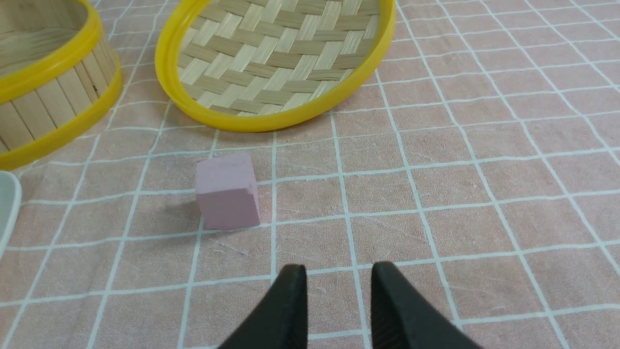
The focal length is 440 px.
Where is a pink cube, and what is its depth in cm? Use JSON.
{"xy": [226, 190], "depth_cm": 26.2}
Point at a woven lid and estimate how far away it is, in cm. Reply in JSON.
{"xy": [272, 50], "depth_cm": 41.8}
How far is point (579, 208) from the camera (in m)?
0.276
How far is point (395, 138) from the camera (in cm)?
33.9
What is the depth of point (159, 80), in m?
0.396
